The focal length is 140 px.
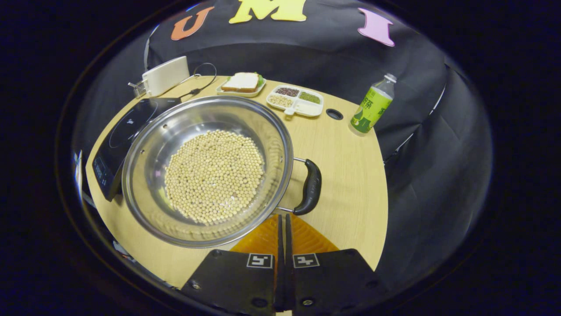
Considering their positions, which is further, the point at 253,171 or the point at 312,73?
the point at 312,73

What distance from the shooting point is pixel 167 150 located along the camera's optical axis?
0.675 feet

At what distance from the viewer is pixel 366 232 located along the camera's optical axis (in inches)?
7.24

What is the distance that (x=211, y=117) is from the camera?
0.240m

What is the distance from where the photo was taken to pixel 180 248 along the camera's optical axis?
0.453 ft

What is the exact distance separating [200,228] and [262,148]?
17.0cm

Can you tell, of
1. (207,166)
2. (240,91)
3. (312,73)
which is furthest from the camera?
(312,73)

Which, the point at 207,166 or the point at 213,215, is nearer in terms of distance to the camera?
the point at 213,215

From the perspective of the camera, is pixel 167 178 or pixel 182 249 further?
pixel 167 178

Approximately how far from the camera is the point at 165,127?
0.647 ft

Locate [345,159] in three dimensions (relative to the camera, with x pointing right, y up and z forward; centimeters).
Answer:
(13.6, 0.4, 27.8)

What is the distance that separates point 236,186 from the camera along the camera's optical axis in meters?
0.203

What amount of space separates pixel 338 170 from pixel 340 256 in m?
0.216

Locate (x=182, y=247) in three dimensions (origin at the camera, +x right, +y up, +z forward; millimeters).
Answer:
(-156, -155, 140)

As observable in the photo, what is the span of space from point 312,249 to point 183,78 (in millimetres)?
803

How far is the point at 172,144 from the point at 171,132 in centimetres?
2.7

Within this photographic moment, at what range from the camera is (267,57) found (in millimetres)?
464

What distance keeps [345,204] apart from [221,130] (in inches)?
10.96

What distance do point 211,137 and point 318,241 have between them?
0.255m

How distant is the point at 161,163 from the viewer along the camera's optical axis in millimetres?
192

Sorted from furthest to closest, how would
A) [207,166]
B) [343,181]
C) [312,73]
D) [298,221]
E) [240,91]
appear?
1. [312,73]
2. [240,91]
3. [343,181]
4. [207,166]
5. [298,221]

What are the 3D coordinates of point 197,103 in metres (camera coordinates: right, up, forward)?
(-0.159, 0.124, 0.214)

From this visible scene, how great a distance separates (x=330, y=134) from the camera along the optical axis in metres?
0.320
